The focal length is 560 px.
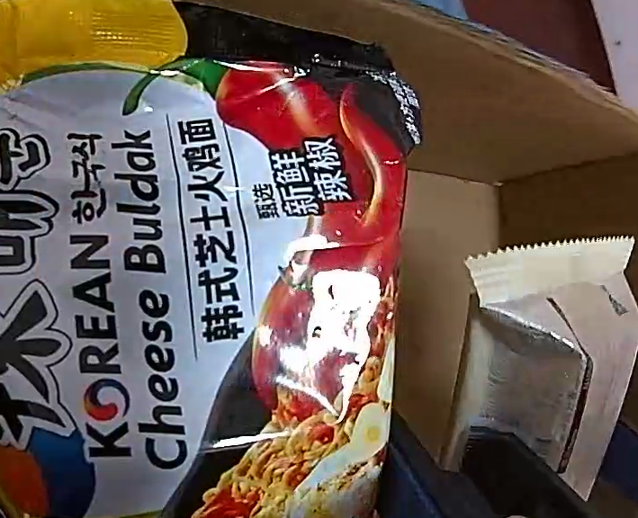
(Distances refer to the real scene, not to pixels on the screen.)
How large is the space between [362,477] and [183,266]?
0.052 metres

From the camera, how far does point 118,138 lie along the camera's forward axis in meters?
0.081

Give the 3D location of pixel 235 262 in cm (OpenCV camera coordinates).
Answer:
(-1.3, 0.0, 8.3)

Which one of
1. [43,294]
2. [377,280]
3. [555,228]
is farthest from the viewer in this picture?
[555,228]

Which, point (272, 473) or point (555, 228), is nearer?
point (272, 473)

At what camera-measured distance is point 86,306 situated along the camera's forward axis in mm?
75

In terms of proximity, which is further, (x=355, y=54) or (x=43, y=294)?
(x=355, y=54)

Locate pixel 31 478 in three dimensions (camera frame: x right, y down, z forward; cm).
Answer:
(-4.3, 3.5, 7.3)

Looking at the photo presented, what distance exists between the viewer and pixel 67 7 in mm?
79

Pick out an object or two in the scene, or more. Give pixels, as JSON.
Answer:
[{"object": "white packet", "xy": [542, 336]}]

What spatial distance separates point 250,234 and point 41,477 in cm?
5.1

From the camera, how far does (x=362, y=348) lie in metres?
0.094

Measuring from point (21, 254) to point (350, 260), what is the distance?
53 millimetres

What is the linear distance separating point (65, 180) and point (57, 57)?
22 mm

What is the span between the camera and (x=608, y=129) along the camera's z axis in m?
0.185

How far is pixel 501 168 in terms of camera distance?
0.239 m

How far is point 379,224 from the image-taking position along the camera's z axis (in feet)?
0.311

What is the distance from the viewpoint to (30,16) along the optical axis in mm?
77
